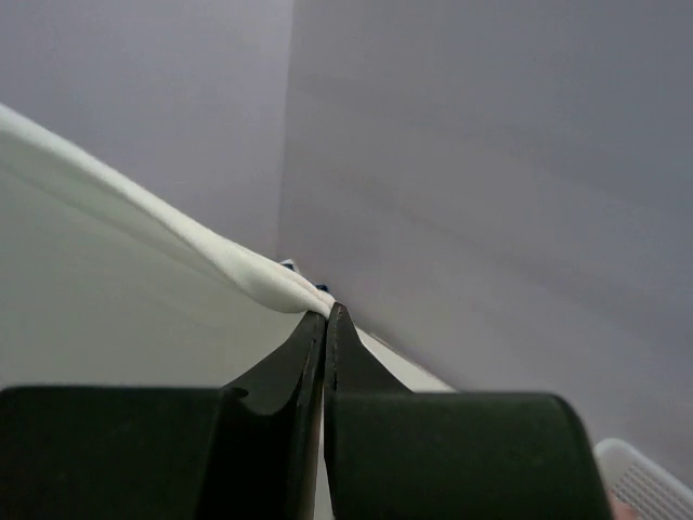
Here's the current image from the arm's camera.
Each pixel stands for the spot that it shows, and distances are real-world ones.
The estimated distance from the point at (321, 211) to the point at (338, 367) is one hundred two centimetres.
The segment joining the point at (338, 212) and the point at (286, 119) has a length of twenty-eight centimetres.
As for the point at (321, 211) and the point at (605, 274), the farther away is the point at (321, 211).
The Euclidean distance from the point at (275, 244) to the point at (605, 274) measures eighty-six centimetres.
